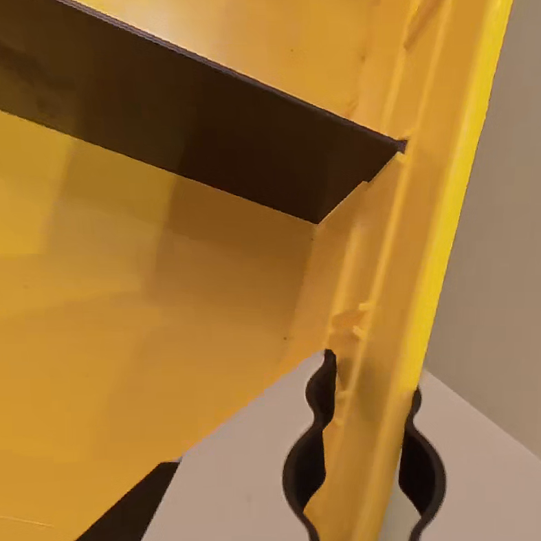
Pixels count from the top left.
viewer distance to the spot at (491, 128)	0.243 m
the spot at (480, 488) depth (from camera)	0.080 m
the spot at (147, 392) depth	0.197 m
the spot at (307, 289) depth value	0.202 m
